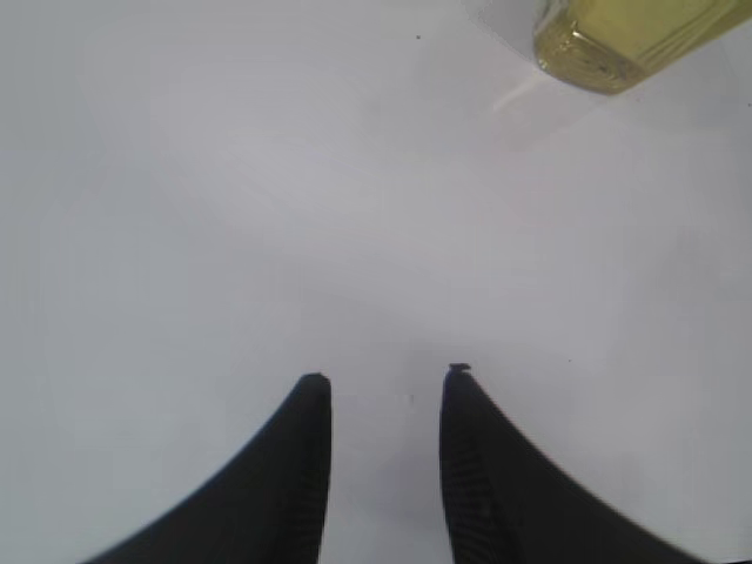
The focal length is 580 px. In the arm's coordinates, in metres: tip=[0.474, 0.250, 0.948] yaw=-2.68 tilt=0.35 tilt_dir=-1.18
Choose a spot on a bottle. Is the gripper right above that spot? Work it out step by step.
Bottle: pixel (630, 41)
Spot straight below the gripper: (372, 315)
Error right in the image ≈ 0.111 m
Error up in the image ≈ 0.127 m
Image right, in the arm's axes = (cos(yaw), sin(yaw)) = (cos(-2.68), sin(-2.68)) = (-0.895, -0.445)
Image up, in the arm's axes = (-sin(yaw), cos(yaw)) = (0.445, -0.895)
Move = error right × image right + error up × image up = 0.111 × (-0.895, -0.445) + 0.127 × (0.445, -0.895) = (-0.043, -0.163) m
Target = tip + move = (0.474, 0.250) + (-0.043, -0.163) = (0.431, 0.087) m
Length of the move = √((-0.043)² + (-0.163)²) = 0.169 m
Lined up (within 0.02 m)? 0.169 ≥ 0.02, so no
